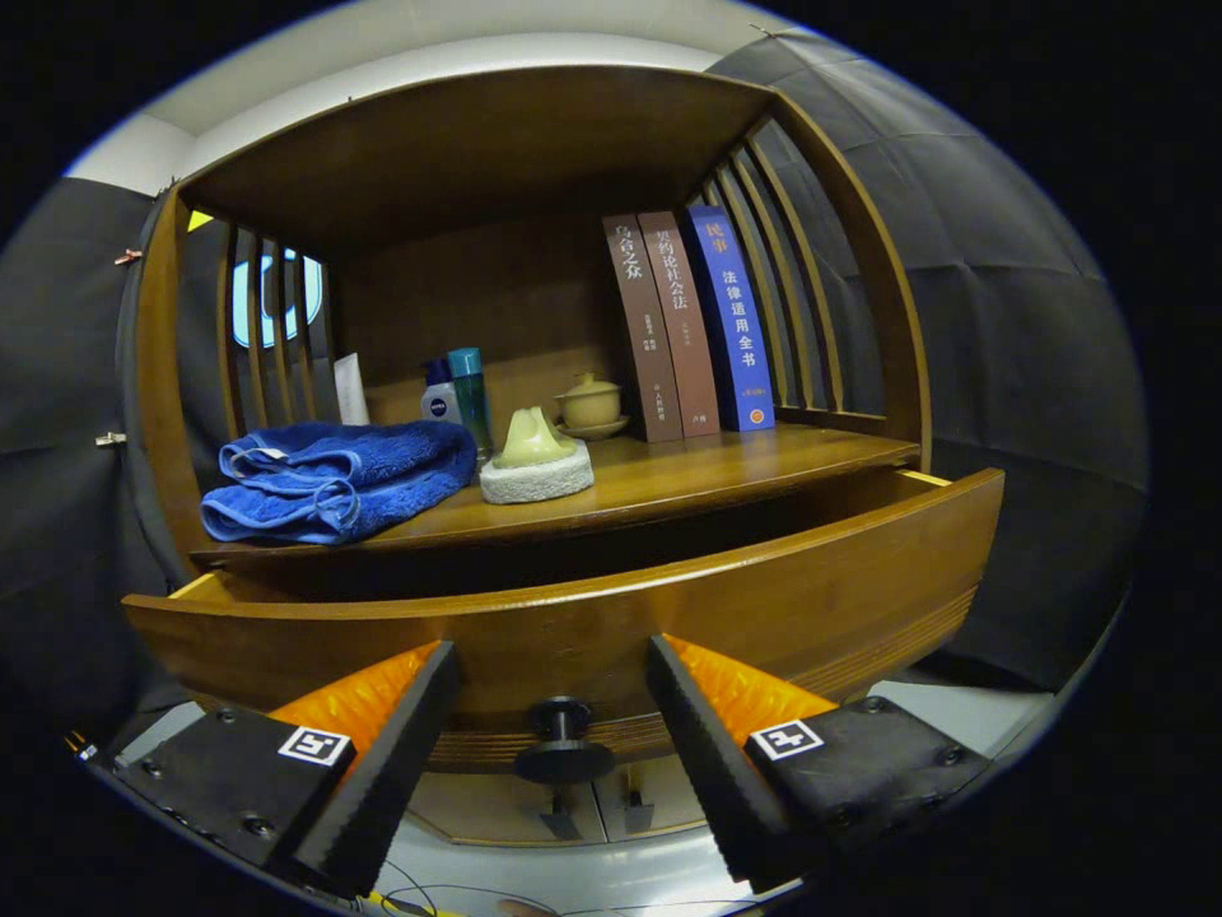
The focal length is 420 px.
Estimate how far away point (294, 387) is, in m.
0.406
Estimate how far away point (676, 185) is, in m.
0.391
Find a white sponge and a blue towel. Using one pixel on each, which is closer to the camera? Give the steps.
White sponge: at (533, 482), depth ~ 24.6 cm
Blue towel: at (335, 482), depth ~ 21.7 cm
Depths: 21.7 < 24.6
Closer to the camera: blue towel
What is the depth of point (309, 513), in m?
0.212
